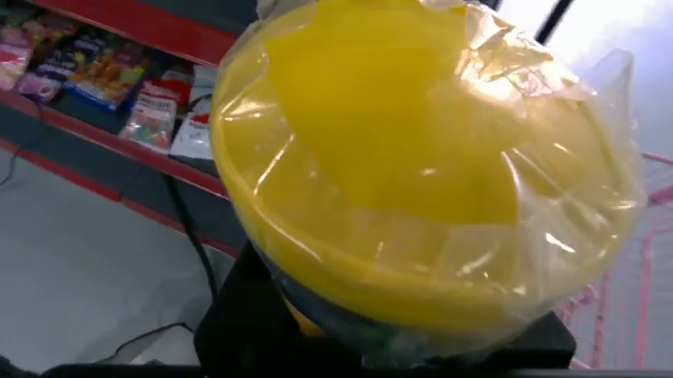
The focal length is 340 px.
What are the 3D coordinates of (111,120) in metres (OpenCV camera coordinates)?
(-0.515, -0.165, 0.801)

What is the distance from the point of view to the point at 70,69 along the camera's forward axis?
0.86 metres

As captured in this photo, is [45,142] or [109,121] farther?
[45,142]

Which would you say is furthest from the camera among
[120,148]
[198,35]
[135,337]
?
[135,337]

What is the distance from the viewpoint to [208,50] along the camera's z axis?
36.9 cm

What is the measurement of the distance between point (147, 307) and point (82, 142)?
64.7 cm

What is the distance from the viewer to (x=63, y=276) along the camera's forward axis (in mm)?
1149

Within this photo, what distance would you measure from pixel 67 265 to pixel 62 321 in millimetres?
182

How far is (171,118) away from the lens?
2.533 ft

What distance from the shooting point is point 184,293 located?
3.675 feet

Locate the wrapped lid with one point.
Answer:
(422, 158)

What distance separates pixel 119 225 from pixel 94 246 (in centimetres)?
10.2

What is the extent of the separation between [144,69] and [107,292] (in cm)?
74.1

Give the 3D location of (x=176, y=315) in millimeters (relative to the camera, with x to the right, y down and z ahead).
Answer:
(-498, 394, 1093)

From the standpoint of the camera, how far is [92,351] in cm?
105.9

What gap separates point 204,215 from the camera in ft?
3.74

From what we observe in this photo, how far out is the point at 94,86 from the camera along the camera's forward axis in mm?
812

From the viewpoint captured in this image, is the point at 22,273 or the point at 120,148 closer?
the point at 120,148
